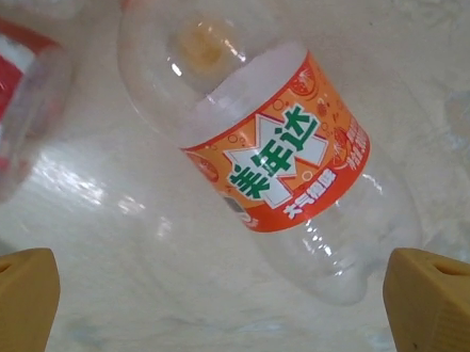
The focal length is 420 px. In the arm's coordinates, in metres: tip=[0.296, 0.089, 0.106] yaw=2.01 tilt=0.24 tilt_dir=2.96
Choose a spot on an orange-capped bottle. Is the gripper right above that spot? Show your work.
Orange-capped bottle: pixel (269, 156)
Going straight down, the gripper lands at: (202, 180)
Gap right in the image ≈ 0.019 m
Gap up in the image ≈ 0.011 m
Image right, in the arm's axes = (cos(yaw), sin(yaw)) = (cos(2.01), sin(2.01)) = (-0.425, 0.905)
Image up, in the arm's axes = (-sin(yaw), cos(yaw)) = (-0.905, -0.425)
Move = gap right × image right + gap up × image up = 0.019 × (-0.425, 0.905) + 0.011 × (-0.905, -0.425) = (-0.018, 0.013) m
Goal = tip + move = (0.296, 0.089) + (-0.018, 0.013) = (0.278, 0.102) m
Distance to move = √((-0.018)² + 0.013²) = 0.022 m
Lined up (within 0.02 m)? 0.022 ≥ 0.02, so no
